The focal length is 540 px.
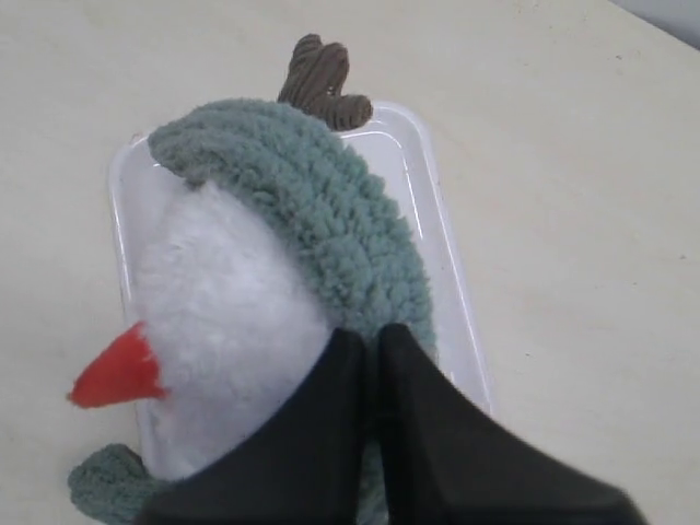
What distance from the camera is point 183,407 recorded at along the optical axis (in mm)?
147

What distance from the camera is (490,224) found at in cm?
36.4

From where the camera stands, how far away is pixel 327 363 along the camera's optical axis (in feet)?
0.319

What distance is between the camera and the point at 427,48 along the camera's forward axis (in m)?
0.388

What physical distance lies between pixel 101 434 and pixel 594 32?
0.434 m

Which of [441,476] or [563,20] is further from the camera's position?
[563,20]

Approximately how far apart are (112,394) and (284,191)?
74mm

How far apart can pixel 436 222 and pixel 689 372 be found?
7.78 inches

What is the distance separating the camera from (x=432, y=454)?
0.219 feet

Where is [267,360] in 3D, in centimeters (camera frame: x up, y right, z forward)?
(-3.0, -2.0, 13.5)

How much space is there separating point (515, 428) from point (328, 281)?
0.256 meters

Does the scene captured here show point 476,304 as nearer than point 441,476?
No

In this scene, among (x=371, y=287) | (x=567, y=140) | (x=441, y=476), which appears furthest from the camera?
(x=567, y=140)

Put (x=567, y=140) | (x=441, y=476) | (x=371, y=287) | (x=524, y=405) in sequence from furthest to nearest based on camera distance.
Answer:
(x=567, y=140) → (x=524, y=405) → (x=371, y=287) → (x=441, y=476)

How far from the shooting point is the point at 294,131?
5.59 inches

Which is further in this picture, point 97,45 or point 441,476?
point 97,45

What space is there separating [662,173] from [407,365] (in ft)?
1.245

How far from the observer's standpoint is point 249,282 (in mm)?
140

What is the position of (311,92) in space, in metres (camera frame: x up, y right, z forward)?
(0.059, -0.015, 0.216)

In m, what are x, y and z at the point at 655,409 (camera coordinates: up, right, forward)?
(-0.110, 0.200, 0.354)

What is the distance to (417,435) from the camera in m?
0.073

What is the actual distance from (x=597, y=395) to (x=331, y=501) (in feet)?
1.126

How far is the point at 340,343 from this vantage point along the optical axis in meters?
0.106
